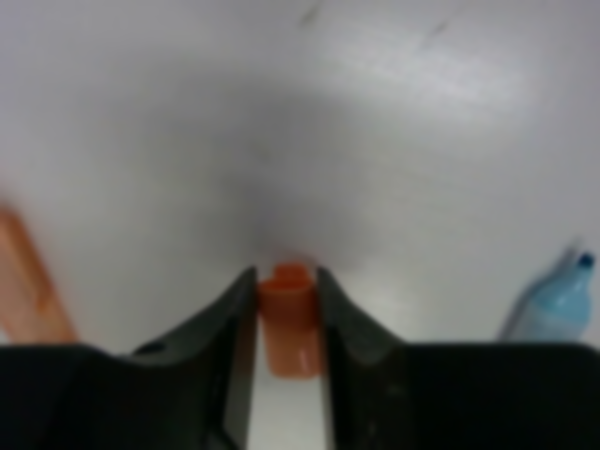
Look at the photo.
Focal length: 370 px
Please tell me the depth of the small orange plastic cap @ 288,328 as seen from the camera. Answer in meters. The small orange plastic cap @ 288,328 has a depth from the camera of 0.137m.
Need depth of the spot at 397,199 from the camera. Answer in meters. The camera sees the spot at 397,199 at a depth of 0.149m.
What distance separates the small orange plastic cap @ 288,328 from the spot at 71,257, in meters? The distance of the small orange plastic cap @ 288,328 from the spot at 71,257 is about 0.102m.
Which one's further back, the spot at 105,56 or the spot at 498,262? Measured from the camera, the farther of the spot at 105,56 and the spot at 498,262 is the spot at 498,262.
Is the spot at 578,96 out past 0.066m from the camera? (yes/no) Yes
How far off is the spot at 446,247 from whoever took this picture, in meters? The spot at 446,247 lies at roughly 0.155m from the camera.
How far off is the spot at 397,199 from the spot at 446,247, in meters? The 3D distance between the spot at 446,247 and the spot at 397,199 comes to 0.030m.
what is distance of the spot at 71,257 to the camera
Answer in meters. The depth of the spot at 71,257 is 0.161m.
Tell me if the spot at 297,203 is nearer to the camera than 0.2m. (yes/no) Yes
